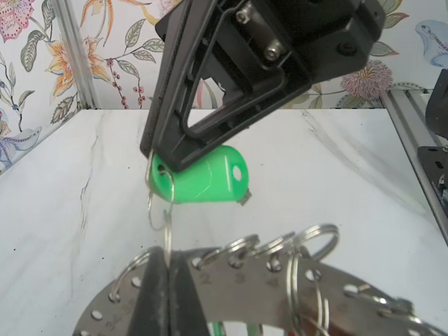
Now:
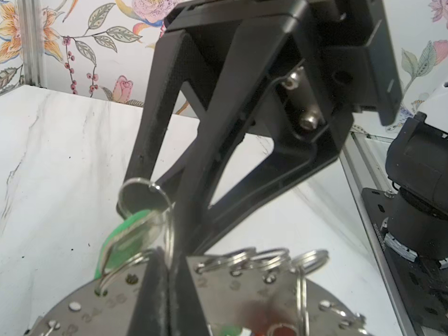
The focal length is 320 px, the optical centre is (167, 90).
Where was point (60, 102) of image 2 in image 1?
[114, 119]
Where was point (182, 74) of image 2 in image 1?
moved
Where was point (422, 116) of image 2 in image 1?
out of view
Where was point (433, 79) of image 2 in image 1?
out of view
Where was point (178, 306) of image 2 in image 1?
on the gripper
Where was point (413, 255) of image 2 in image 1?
out of view
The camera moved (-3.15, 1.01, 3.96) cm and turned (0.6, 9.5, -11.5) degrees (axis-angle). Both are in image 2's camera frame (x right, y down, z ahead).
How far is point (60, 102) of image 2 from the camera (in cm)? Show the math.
Same point in image 1: (114, 119)
Lens distortion: small
With the camera's turn undone = (114, 119) rotated by (-0.6, -9.5, 11.5) degrees = (52, 107)
Disparity in x = 52 - 60 = -8 px, too small to triangulate
Estimated depth: about 70.3 cm
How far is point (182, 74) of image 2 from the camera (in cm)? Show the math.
Same point in image 1: it moved, so can't triangulate
Estimated depth: about 14.5 cm
